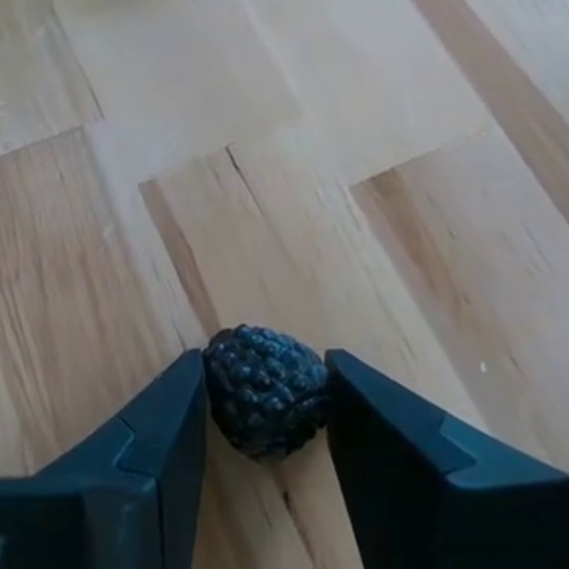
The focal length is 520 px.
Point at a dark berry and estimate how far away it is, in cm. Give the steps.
Pixel: (264, 389)
Edge pixels: (263, 327), (272, 457)
Span in pixels = sqrt((272 - 263)^2 + (457 - 327)^2) = 130 px
Real span: about 2.5 cm
Distance from the camera = focal length * real span / span in pixels = 520 * 2.5 / 130 = 10.0 cm
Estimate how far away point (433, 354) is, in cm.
11.4
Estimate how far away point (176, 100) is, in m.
0.132
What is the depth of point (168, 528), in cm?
6.6
